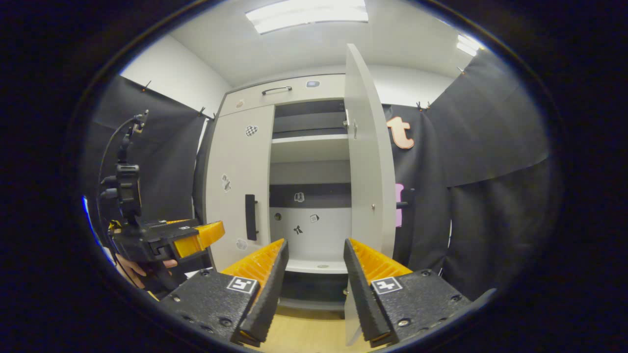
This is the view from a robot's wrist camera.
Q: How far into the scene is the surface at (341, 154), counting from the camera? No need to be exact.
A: 56 cm.
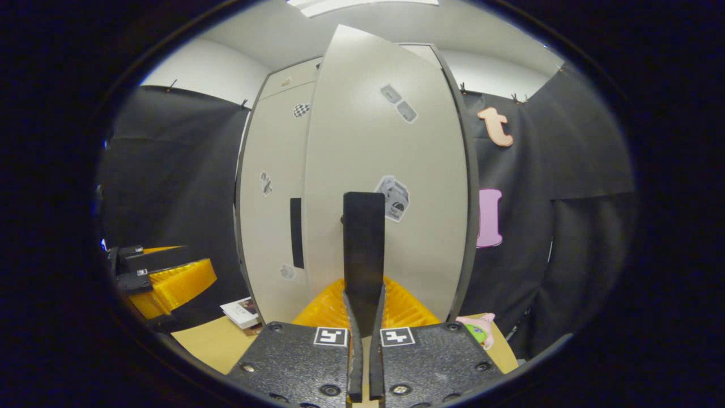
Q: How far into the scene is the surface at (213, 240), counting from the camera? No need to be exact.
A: 47 cm.
